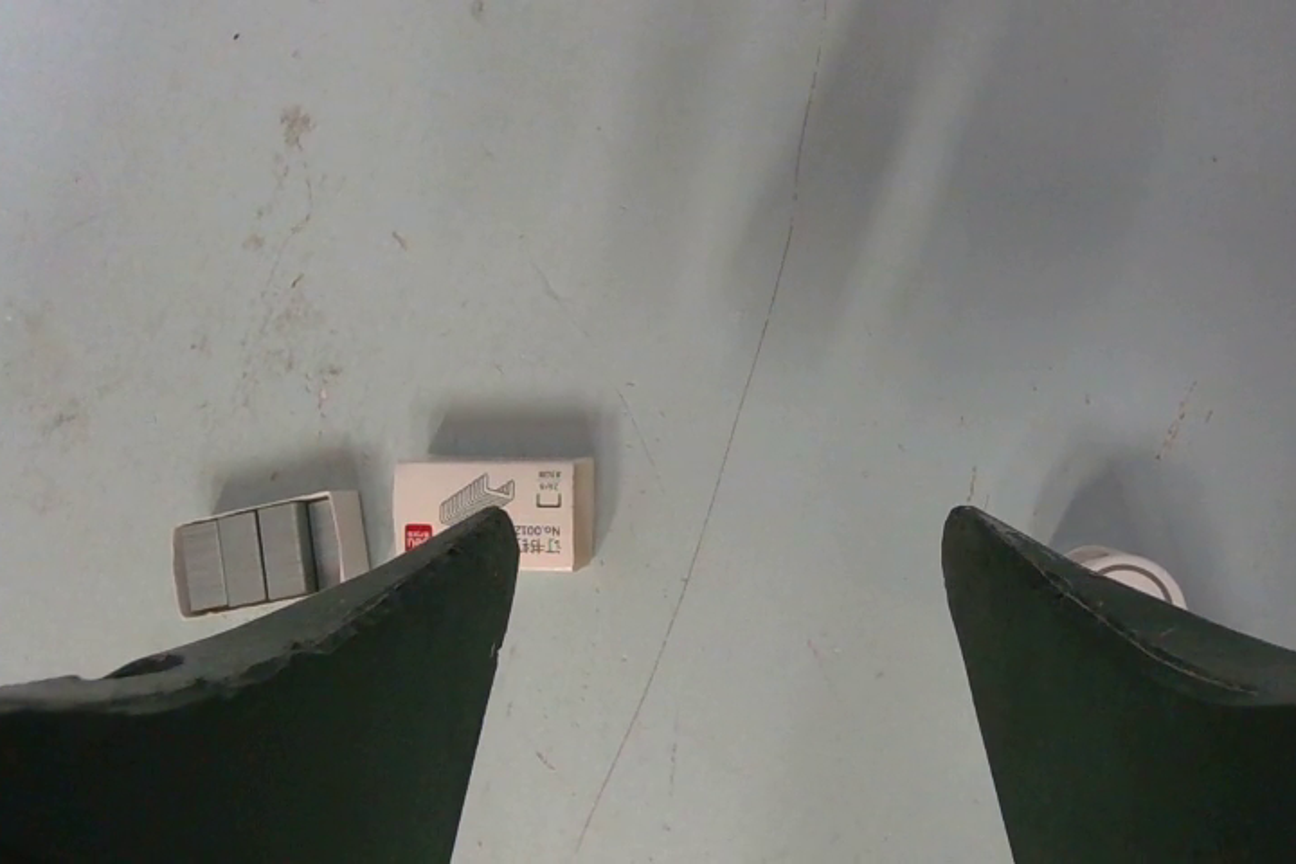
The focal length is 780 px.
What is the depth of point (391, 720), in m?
0.096
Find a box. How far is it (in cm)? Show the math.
Pixel: (539, 486)
Edge pixels: (395, 517), (593, 514)
Apparent span = √((593 - 395)² + (517 - 514)²) = 198 px
Actual span ≈ 5.6 cm
Distance = focal length × actual span / apparent span = 780 × 5.6 / 198 = 22.1 cm
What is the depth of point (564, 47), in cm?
23.8
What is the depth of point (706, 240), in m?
0.226
